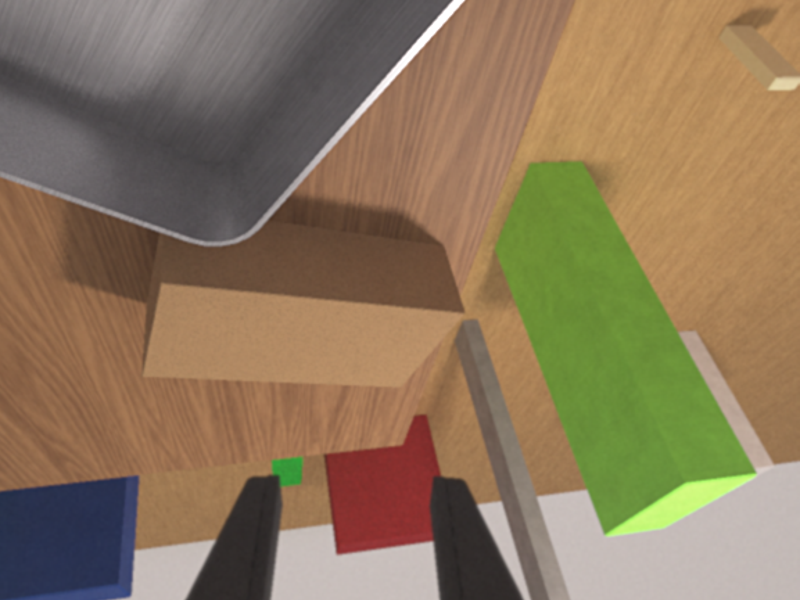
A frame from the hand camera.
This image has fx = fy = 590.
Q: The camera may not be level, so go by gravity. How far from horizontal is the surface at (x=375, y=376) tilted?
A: 0 deg.
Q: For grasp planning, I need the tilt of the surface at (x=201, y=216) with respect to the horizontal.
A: 90 deg.
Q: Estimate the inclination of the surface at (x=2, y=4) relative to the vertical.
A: 90 deg.
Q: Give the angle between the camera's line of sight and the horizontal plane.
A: 34 deg.
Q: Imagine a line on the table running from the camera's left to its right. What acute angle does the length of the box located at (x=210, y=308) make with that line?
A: 25 deg.
